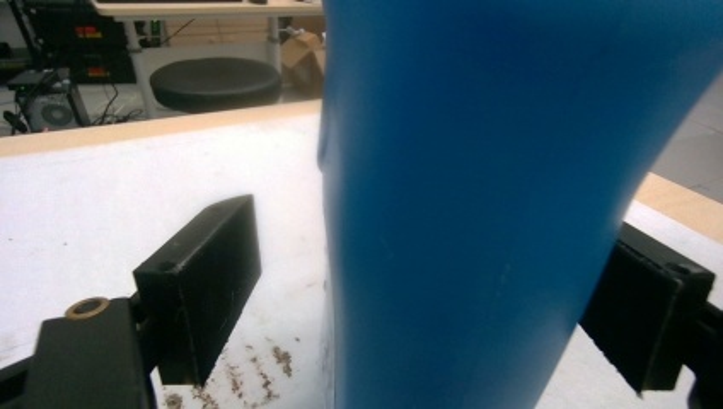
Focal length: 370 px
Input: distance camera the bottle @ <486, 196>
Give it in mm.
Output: The camera is 43 mm from the bottle @ <486, 196>.
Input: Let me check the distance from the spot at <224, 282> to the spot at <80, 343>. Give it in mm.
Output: I'd say 29 mm.
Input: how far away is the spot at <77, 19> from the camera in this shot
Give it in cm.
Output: Somewhere near 207.2 cm.
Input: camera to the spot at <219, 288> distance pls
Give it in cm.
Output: Maybe 8.0 cm.
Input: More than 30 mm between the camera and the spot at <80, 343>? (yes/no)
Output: yes
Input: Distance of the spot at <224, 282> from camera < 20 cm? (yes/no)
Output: yes
